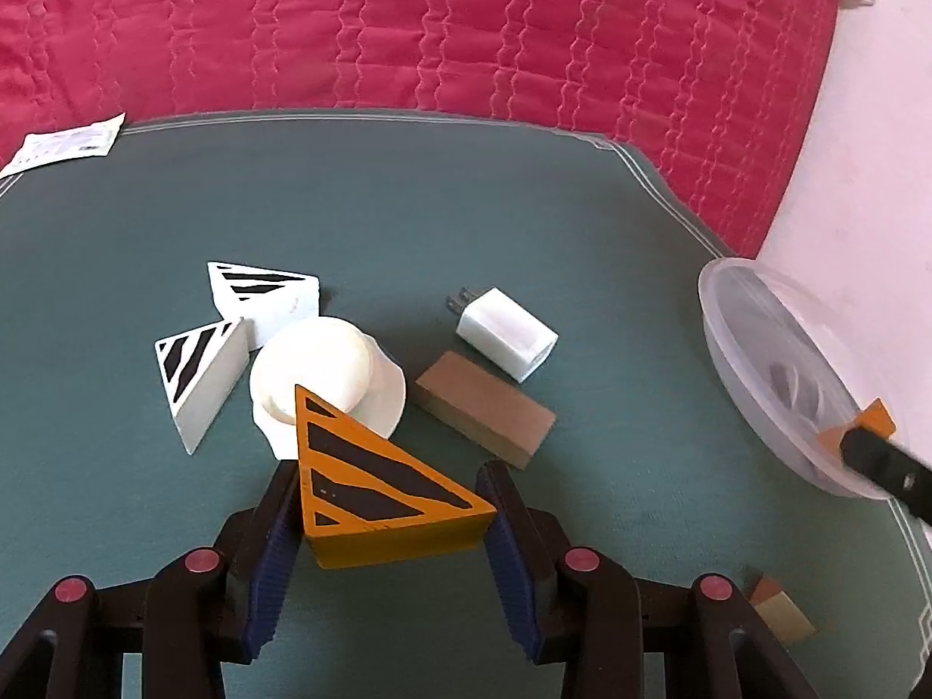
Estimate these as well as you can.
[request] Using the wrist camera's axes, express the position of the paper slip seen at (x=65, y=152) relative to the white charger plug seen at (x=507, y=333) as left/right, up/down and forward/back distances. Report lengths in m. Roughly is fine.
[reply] 0.41 metres to the left / 0.21 metres up / 0.16 metres forward
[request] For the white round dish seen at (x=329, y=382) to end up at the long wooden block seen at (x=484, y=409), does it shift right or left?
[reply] right
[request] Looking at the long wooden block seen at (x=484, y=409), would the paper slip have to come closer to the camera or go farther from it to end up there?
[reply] closer
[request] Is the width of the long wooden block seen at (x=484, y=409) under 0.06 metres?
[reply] yes
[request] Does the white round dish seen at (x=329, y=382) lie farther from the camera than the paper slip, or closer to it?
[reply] closer
